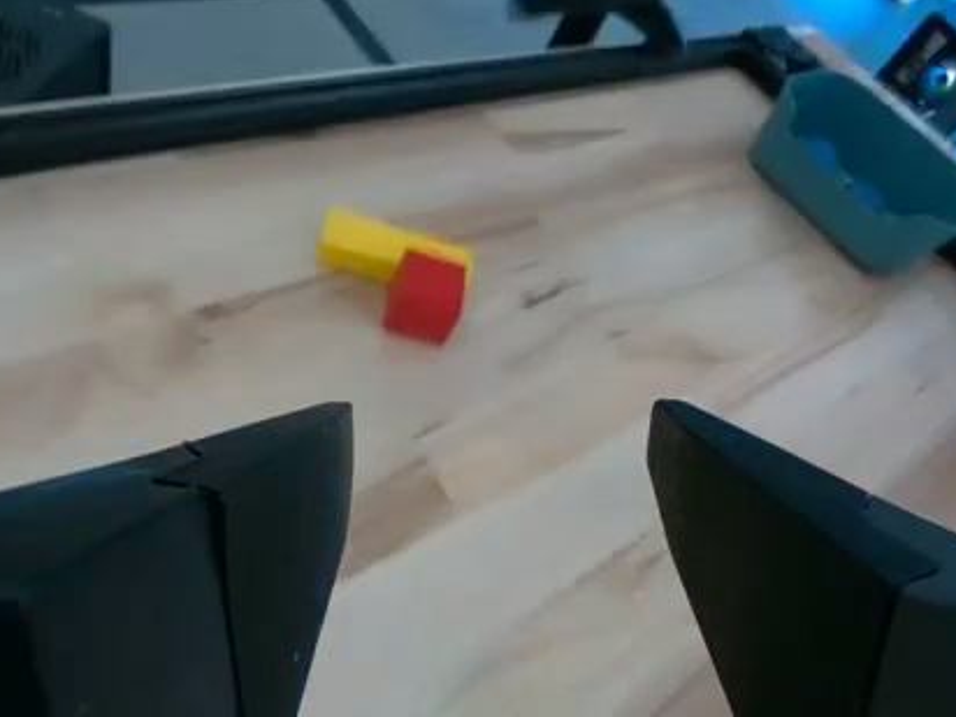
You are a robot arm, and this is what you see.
[request] What is the distance that the fingertips are from the yellow block at <363, 244>? (in cm)
[reply] 25.7 cm
[request] What is the forward (approach-axis) distance from the jaw tips to the red cube at <430, 286>? (in cm)
[reply] 22.5 cm
[request] To get my fingers lined up with the red cube at <430, 286>, which way and how far do I move sideways? (in cm)
[reply] 1.3 cm left
